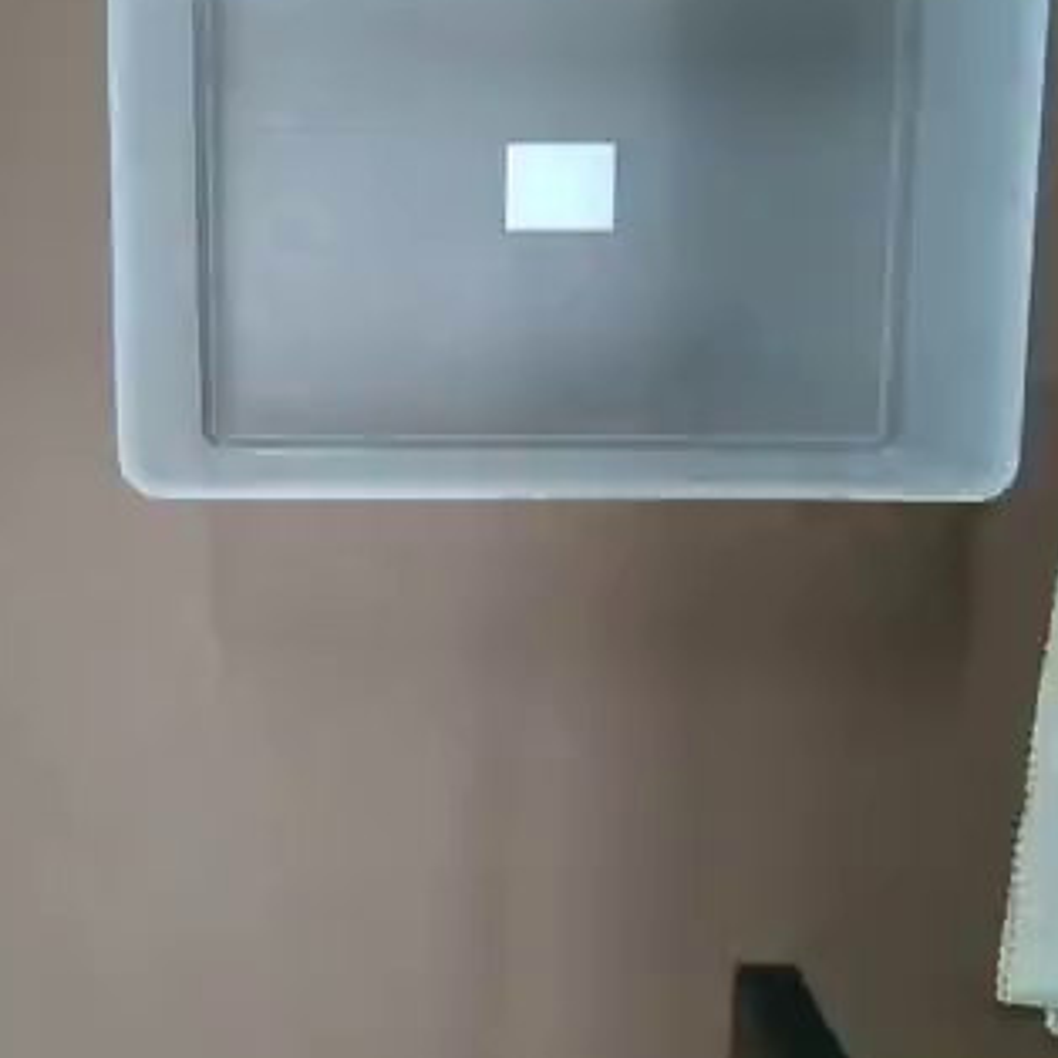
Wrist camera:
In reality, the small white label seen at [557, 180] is 46 millimetres wide.
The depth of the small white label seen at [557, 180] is 554 millimetres.
